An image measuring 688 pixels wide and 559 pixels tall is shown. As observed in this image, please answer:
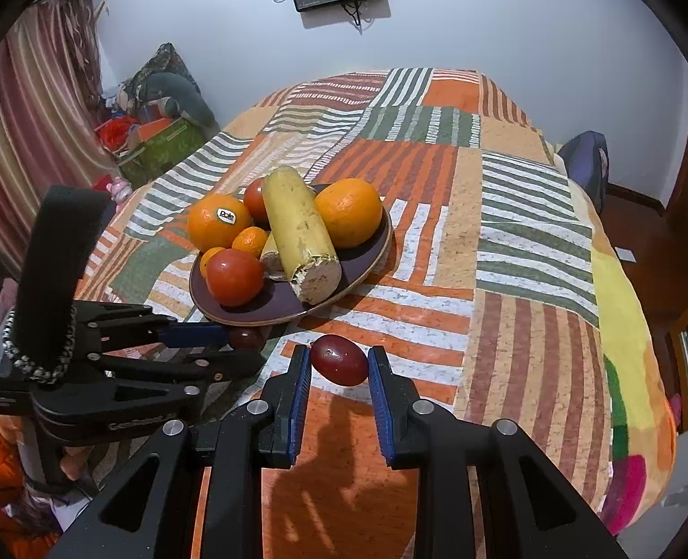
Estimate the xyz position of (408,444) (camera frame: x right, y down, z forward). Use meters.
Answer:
(0.018, 0.046, 0.066)

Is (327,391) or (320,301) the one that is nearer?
(327,391)

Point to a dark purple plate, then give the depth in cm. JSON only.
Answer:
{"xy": [367, 264], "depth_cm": 20.1}

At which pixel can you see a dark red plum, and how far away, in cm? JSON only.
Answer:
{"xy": [246, 338], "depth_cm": 18.1}

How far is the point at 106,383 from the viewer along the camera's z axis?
0.259 ft

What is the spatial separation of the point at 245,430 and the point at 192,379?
0.075 metres

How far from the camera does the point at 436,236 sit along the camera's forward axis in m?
0.230

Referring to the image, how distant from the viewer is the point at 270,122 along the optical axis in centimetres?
51.0

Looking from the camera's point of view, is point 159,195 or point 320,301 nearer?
point 320,301

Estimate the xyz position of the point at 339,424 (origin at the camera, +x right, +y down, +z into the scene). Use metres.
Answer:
(-0.002, 0.082, 0.142)

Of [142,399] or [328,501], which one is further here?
[328,501]

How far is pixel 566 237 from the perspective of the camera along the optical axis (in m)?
0.201

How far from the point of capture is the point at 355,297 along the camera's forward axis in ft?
0.664

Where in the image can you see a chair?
[586, 163]

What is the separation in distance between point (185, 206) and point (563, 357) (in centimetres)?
51.8

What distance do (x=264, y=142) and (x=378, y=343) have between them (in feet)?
1.495

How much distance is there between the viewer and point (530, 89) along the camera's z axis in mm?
875

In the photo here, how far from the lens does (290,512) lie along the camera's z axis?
101mm

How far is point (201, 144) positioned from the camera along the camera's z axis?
1460 mm

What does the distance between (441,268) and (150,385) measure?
0.698ft

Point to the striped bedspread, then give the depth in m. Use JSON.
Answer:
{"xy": [502, 241], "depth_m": 0.217}
